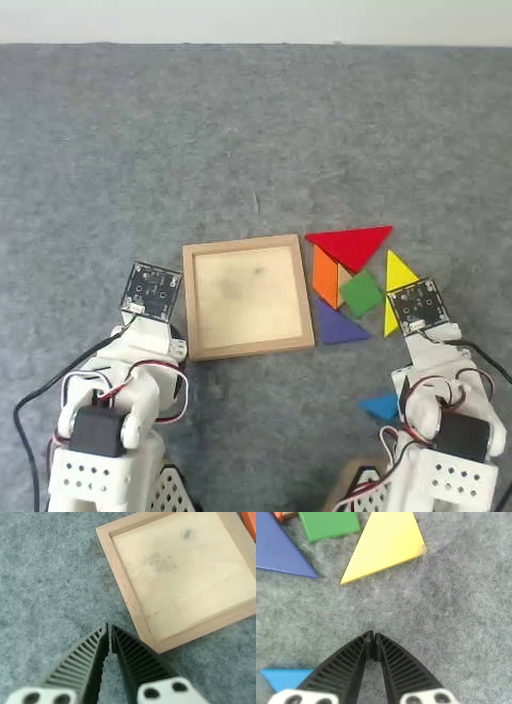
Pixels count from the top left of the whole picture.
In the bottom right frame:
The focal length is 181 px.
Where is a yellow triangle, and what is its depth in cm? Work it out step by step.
Position in the image: (388, 544)
Opposite edges: (367, 521), (384, 569)
Size in the image = √((384 − 367)² + (569 − 521)²) = 51 px
Physical size ≈ 3.6 cm
Depth = focal length × physical size ÷ size in the image = 181 × 3.6 ÷ 51 = 12.8 cm
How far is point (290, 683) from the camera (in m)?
0.113
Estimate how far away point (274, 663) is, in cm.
11.9
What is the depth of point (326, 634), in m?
0.127
